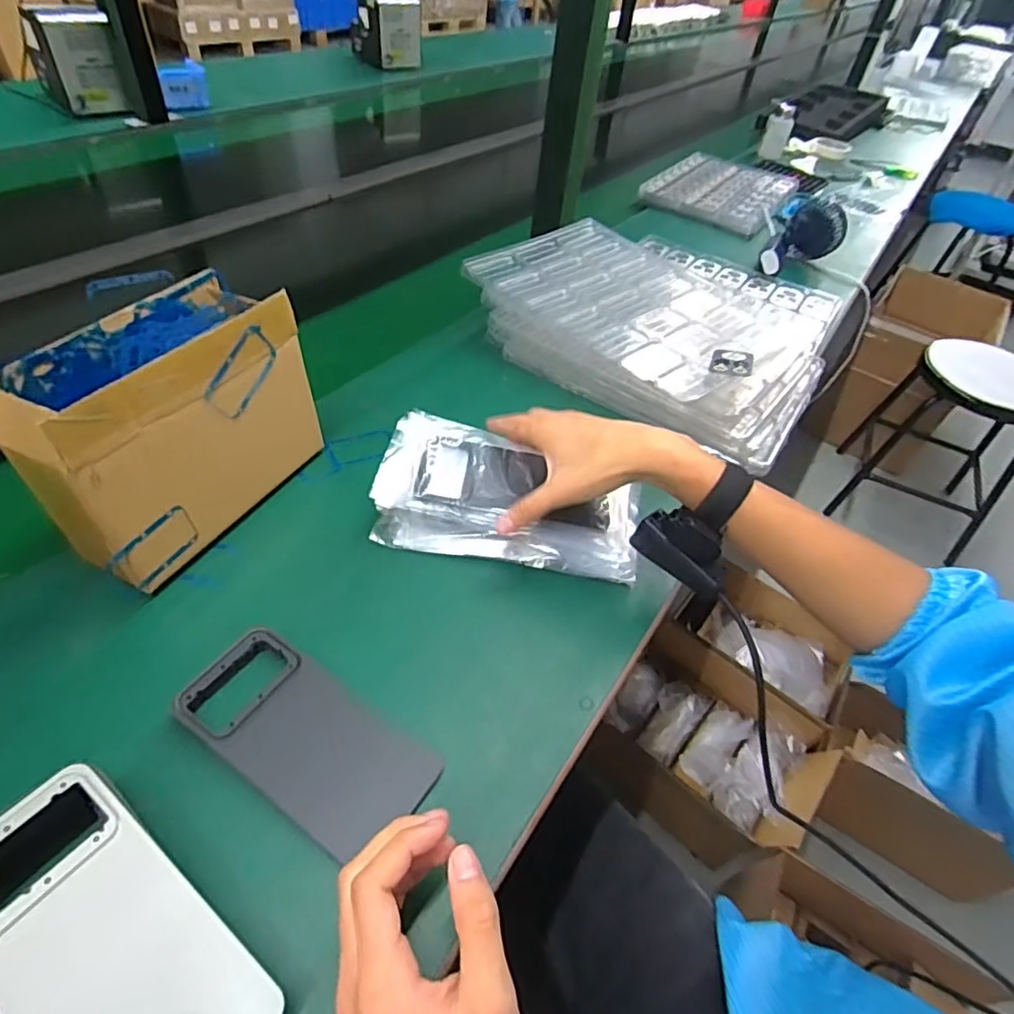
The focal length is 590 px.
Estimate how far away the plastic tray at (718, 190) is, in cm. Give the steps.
Edges: (643, 183), (773, 219)
Real size ~ 26.4 cm
Size in the image = sqrt((773 - 643)**2 + (219 - 183)**2) = 135 px
Depth = focal length * real size / size in the image = 590 * 26.4 / 135 = 115.4 cm
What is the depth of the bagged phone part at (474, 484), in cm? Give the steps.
Edges: (374, 474), (635, 517)
Real size ~ 22.0 cm
Size in the image = sqrt((635 - 374)**2 + (517 - 474)**2) = 265 px
Depth = focal length * real size / size in the image = 590 * 22.0 / 265 = 49.0 cm
